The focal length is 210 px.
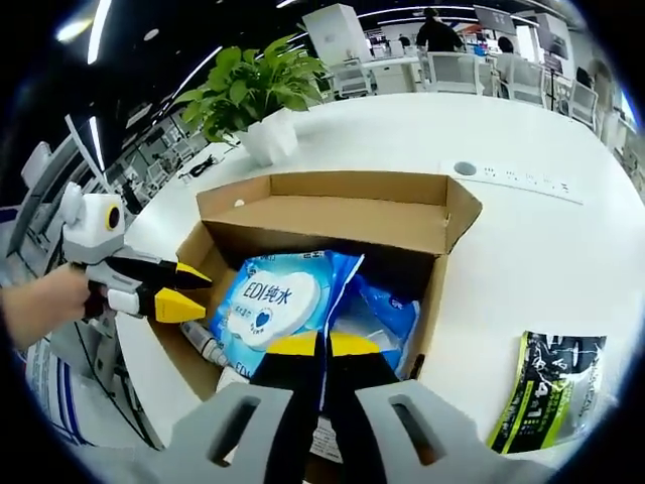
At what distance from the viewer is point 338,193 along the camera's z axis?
0.311 metres

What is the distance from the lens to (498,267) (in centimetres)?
17.1

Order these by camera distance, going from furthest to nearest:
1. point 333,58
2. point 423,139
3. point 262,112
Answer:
1. point 333,58
2. point 262,112
3. point 423,139

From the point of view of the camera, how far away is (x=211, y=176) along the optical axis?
0.707m

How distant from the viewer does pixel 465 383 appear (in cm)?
11.8

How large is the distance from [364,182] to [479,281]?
195 millimetres

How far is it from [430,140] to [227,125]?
0.463 meters

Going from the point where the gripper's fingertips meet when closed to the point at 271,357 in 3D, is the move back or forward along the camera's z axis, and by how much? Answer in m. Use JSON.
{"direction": "back", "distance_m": 0.047}

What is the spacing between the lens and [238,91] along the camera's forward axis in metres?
0.312

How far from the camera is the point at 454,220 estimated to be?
0.479ft

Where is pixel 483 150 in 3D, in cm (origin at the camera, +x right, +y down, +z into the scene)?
(30.6, -16.8, 29.6)

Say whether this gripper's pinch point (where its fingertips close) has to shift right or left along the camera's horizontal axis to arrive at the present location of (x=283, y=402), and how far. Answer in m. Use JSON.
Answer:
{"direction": "left", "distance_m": 0.024}

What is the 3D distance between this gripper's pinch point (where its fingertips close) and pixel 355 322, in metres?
0.017

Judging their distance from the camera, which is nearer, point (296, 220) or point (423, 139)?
point (296, 220)

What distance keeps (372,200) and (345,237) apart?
14.8 cm

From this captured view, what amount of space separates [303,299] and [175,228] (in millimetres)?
590

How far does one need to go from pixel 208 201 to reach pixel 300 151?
32.5 cm

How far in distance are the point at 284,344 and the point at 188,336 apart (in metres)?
0.206

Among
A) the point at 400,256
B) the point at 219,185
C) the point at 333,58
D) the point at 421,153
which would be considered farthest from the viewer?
the point at 333,58

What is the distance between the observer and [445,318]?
0.546 feet

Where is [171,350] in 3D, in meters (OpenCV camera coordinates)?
(-0.149, 0.111, 0.147)

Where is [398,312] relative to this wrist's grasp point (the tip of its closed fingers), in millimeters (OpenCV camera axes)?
(41, -4, 8)

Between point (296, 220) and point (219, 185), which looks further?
point (219, 185)

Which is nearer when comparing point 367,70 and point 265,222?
point 265,222

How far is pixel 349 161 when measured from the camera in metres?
0.405

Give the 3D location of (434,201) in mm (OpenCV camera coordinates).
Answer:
(140, -47, 239)

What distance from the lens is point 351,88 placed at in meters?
2.477
